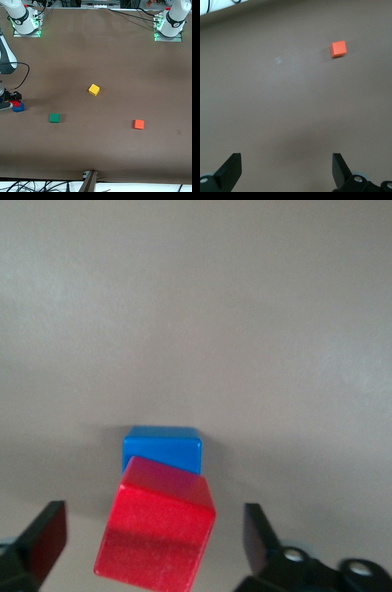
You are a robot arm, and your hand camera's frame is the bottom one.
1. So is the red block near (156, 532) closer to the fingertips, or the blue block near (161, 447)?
The red block.
